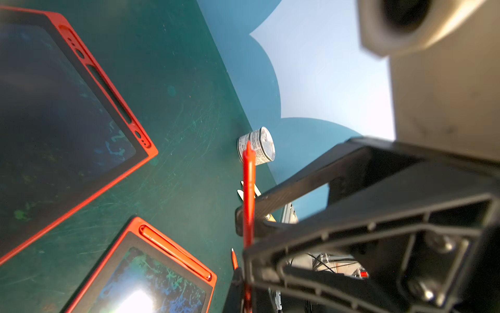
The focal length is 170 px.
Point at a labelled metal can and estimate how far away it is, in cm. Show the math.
Pixel: (259, 137)
Endpoints: (251, 132), (260, 164)
Size in pixels = √((260 − 251)² + (164 − 132)²) = 33 px
Real size ≈ 6.7 cm
Distance from the camera = focal length × real size ÷ size in pixels = 170 × 6.7 ÷ 33 = 34.5 cm
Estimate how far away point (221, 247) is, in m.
0.272
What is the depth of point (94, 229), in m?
0.147
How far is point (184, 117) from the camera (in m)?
0.268
